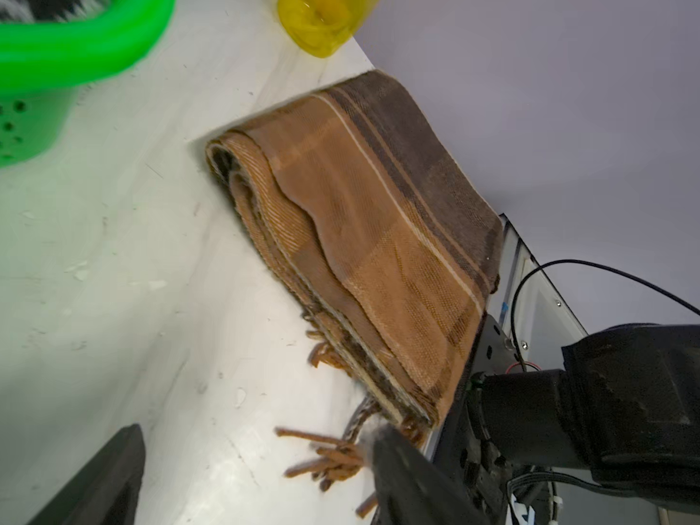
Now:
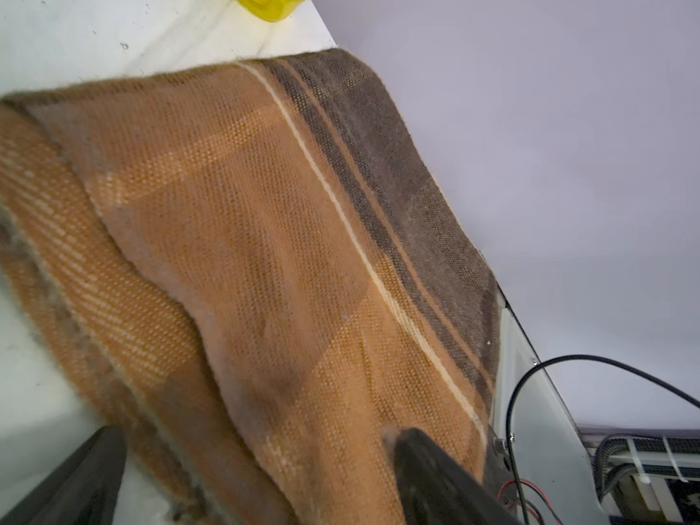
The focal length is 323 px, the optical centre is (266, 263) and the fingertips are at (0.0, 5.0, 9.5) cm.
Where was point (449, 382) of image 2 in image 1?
[453, 274]
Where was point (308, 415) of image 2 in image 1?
[366, 274]
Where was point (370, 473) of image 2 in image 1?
[401, 309]
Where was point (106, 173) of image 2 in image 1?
[274, 156]
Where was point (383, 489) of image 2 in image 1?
[409, 318]
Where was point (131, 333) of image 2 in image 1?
[283, 227]
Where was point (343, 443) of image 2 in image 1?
[385, 291]
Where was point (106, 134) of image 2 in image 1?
[271, 140]
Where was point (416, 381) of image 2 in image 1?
[431, 272]
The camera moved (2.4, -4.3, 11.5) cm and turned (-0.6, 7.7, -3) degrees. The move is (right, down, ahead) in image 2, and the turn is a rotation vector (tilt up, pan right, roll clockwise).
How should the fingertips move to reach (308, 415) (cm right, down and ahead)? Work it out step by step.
Match in image 1: (366, 274)
Lens distortion: small
Without the rotation = (366, 274) rotated by (0.6, -7.7, 3) degrees = (319, 274)
Parallax in y = 274 - 415 = -141 px
Pixels from centre = 274 - 263 = 11 px
Depth = (focal length * move down - pixels from centre * move ahead) / parallax = (323 * (-4.3) - 11 * 11.5) / (-141) = (-1388.9 - 126.5) / (-141) = -1515.4 / (-141) = 10.7 cm
Right of the camera ~ 1.4 cm
Down from the camera ~ 4.8 cm
Offset = (right, down, depth) - fingertips = (1.4, 4.8, 10.7) - (0.0, 5.0, 9.5) = (1.4, -0.2, 1.2) cm
Would closing now pinch that exact spot? maybe
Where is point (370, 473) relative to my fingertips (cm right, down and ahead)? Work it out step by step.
Match in image 1: (401, 309)
Lens distortion: small
Without the rotation = (401, 309) rotated by (0.6, -7.7, 3) degrees = (350, 309)
Parallax in y = 309 - 473 = -164 px
Pixels from centre = 309 - 263 = 46 px
Depth = (focal length * move down - pixels from centre * move ahead) / parallax = (323 * (-4.3) - 46 * 11.5) / (-164) = (-1388.9 - 529) / (-164) = -1917.9 / (-164) = 11.7 cm
Right of the camera ~ 3.8 cm
Down from the camera ~ 7.2 cm
Offset = (right, down, depth) - fingertips = (3.8, 7.2, 11.7) - (0.0, 5.0, 9.5) = (3.8, 2.2, 2.2) cm
Would closing now pinch that exact spot? no
